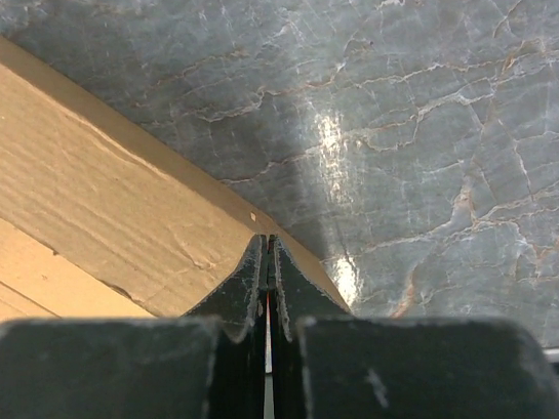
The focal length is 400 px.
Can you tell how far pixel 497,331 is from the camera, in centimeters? approximately 3 cm
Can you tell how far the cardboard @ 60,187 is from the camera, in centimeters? approximately 15 cm
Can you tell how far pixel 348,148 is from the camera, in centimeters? approximately 24 cm
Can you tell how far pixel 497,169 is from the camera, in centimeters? approximately 24 cm
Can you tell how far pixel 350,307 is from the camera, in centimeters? approximately 27 cm
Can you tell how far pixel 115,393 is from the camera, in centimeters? approximately 3 cm
